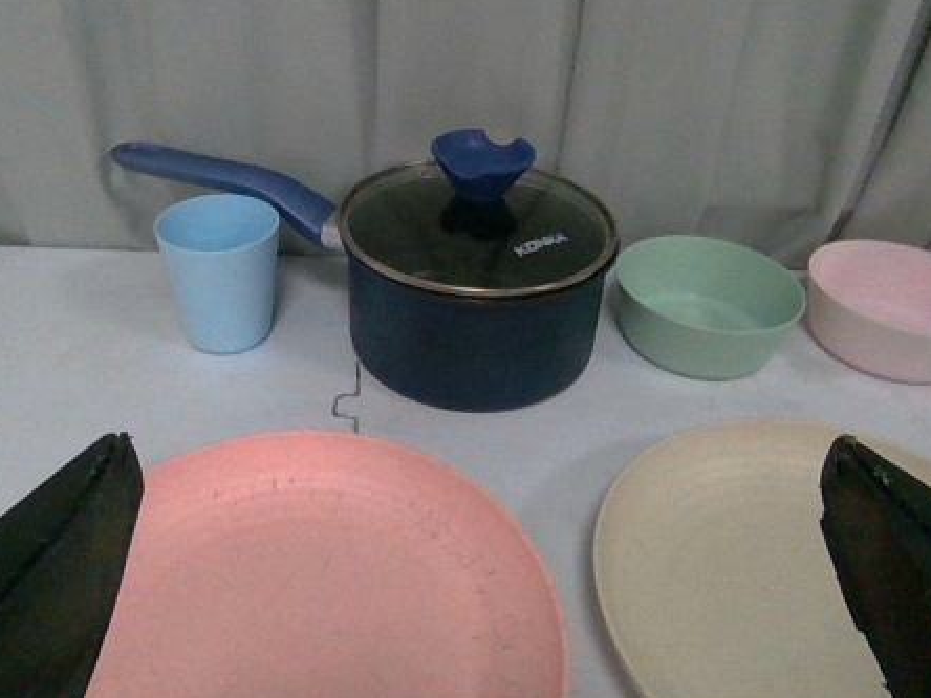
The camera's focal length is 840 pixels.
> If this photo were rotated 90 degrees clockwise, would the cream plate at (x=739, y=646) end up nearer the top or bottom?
bottom
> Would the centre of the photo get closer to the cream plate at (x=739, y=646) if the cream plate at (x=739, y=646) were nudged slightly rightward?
no
